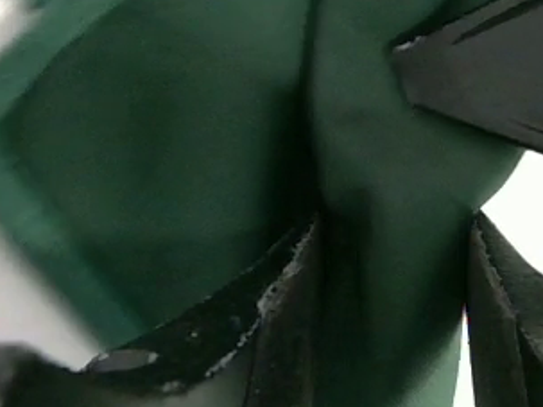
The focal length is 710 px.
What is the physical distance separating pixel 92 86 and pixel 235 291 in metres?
0.040

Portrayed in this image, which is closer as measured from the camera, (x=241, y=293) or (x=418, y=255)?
(x=241, y=293)

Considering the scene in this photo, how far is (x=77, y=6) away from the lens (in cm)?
10.7

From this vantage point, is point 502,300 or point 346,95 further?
point 346,95

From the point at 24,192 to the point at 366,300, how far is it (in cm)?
7.1

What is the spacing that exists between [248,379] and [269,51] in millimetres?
72

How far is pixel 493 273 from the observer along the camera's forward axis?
10.3 centimetres

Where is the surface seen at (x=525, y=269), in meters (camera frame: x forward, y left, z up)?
(0.106, -0.039, -0.011)

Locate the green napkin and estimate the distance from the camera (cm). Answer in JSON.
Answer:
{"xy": [172, 97], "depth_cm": 12.3}

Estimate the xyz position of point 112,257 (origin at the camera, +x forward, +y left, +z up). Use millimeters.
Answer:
(126, 26, -9)

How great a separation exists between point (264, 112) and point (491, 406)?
0.224 ft

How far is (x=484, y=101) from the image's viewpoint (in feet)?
0.424

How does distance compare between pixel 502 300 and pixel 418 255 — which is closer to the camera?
pixel 502 300

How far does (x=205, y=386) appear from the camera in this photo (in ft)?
0.203

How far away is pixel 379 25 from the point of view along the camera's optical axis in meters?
0.136

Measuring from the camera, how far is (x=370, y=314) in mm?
150

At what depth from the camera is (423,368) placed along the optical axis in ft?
0.505

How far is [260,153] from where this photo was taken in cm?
13.7
